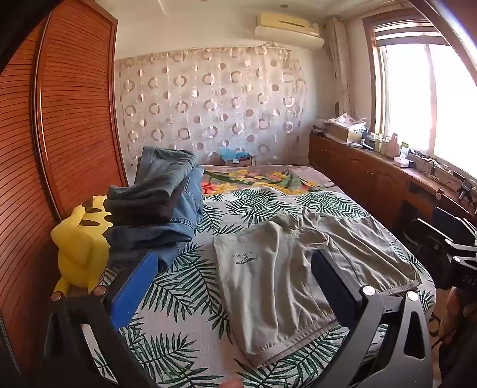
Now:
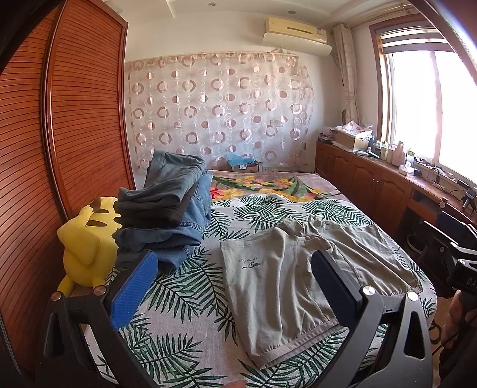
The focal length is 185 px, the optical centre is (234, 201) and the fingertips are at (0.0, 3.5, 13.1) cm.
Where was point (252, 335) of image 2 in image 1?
[247, 333]
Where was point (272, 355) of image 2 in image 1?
[268, 353]
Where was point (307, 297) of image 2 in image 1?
[303, 292]
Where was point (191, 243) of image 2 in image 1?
[182, 239]
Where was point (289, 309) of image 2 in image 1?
[285, 306]
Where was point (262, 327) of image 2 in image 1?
[258, 325]
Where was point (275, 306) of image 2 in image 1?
[271, 302]
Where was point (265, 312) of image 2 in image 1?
[260, 308]
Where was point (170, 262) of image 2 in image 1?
[161, 260]
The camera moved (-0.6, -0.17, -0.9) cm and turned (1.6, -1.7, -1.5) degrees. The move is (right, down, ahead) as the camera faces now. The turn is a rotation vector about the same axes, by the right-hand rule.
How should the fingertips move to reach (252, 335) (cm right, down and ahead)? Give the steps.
In image 1: (247, 333)
Lens distortion: too large to triangulate
Depth by eye ≈ 19.9 cm
Right of the camera ≈ 2.4 cm
Down from the camera ≈ 17.8 cm
Offset = (right, down, depth) - fingertips = (2.4, 17.8, 19.9) - (0.0, 3.5, 13.1) = (2.4, 14.3, 6.8) cm
Would the fingertips close on that exact spot? no
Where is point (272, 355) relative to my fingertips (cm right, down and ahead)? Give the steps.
In image 1: (268, 353)
Lens distortion: too large to triangulate
Depth by eye ≈ 16.5 cm
Right of the camera ≈ 4.7 cm
Down from the camera ≈ 18.8 cm
Offset = (right, down, depth) - fingertips = (4.7, 18.8, 16.5) - (0.0, 3.5, 13.1) = (4.7, 15.3, 3.4) cm
Would the fingertips close on that exact spot? no
